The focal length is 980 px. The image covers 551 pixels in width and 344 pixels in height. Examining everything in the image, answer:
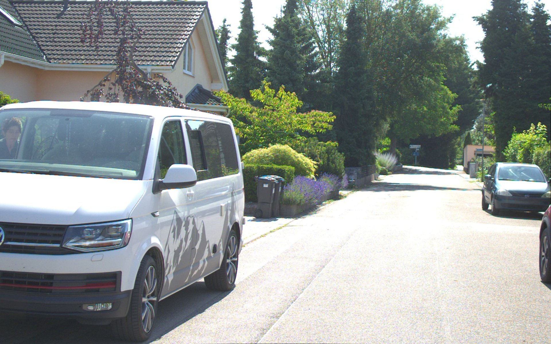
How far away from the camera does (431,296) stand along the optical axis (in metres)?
10.2

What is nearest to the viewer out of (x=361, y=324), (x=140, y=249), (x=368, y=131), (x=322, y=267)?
(x=140, y=249)

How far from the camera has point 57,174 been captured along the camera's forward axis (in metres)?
7.53

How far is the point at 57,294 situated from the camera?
6999 millimetres

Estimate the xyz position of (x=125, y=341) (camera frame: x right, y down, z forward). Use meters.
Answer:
(-1.12, 1.30, 7.47)

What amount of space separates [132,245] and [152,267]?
0.46 metres

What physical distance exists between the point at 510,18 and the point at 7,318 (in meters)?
48.2

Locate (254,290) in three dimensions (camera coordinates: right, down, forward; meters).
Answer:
(-0.21, 1.29, 10.47)

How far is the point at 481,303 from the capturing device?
9.86 meters

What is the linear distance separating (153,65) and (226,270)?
20.4 meters

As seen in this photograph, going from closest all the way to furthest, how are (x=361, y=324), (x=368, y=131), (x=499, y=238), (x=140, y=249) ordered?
1. (x=140, y=249)
2. (x=361, y=324)
3. (x=499, y=238)
4. (x=368, y=131)

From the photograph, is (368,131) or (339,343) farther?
(368,131)

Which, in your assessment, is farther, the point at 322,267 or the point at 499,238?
the point at 499,238

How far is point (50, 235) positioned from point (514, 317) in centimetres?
440

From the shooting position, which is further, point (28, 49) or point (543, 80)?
point (543, 80)

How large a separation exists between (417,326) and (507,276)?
4.21 meters

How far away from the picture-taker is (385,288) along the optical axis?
10.8 meters

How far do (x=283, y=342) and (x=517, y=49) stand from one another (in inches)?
1805

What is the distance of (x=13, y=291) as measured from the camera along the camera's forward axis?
23.1 ft

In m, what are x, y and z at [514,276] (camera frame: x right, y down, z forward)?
(2.98, 1.33, 12.19)

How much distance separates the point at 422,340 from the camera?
7.77 m

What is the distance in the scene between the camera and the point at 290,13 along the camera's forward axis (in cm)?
4575

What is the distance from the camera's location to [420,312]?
8.99 metres
